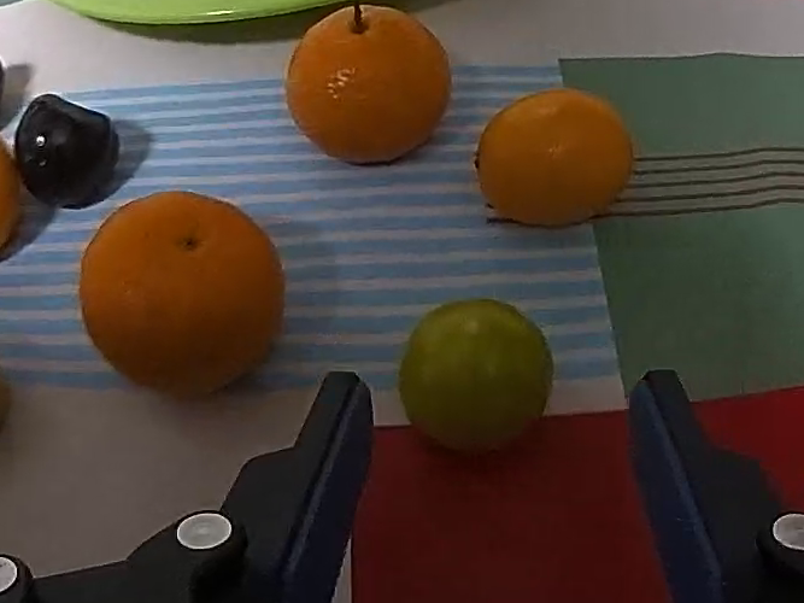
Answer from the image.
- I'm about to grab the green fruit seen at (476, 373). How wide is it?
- 2.8 centimetres
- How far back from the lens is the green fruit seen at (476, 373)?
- 12.5 centimetres
